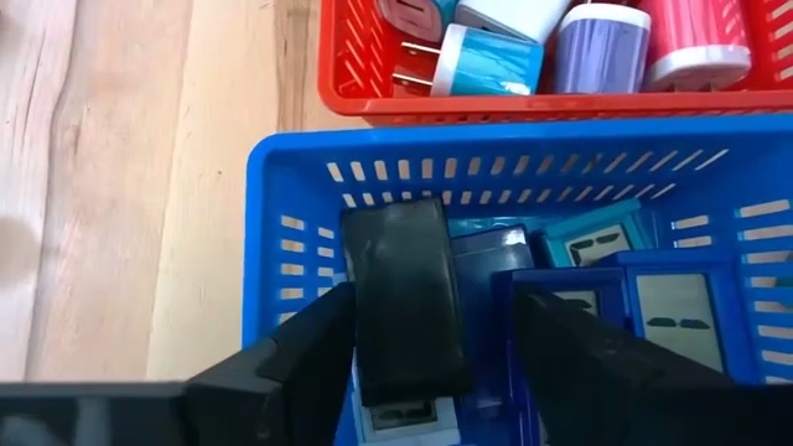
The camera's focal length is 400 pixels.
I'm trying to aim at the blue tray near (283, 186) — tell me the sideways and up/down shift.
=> Left: 1.6 inches, then up: 1.1 inches.
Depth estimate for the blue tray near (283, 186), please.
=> 4.3 inches.
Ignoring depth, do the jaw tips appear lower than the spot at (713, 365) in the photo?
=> No.
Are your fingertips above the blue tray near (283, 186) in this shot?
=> No.
